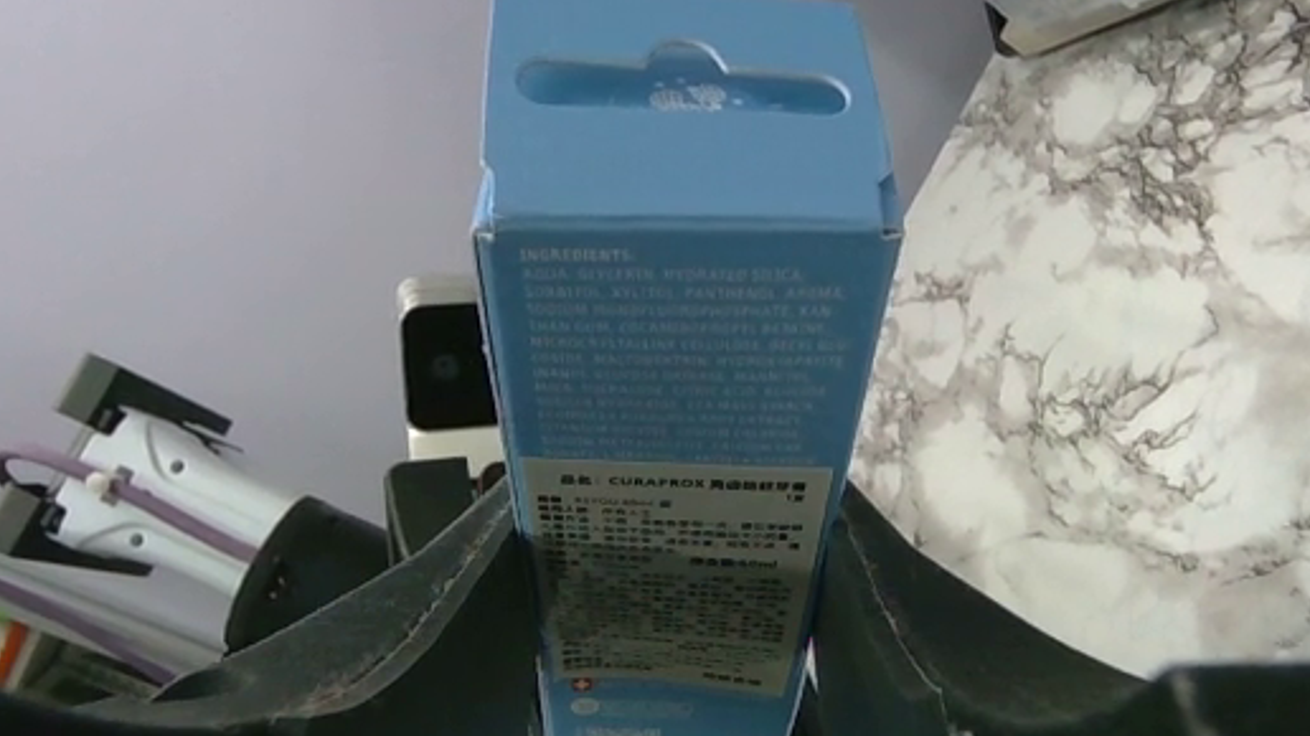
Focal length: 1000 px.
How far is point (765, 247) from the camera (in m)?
0.08
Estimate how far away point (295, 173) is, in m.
0.73
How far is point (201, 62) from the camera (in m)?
0.70
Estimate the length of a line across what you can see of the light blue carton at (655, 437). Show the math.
Actual size ~ 3.5 cm
Endpoints: (504, 425), (848, 453)
Size in the image = sqrt((848 - 504)**2 + (453 - 425)**2) = 345 px
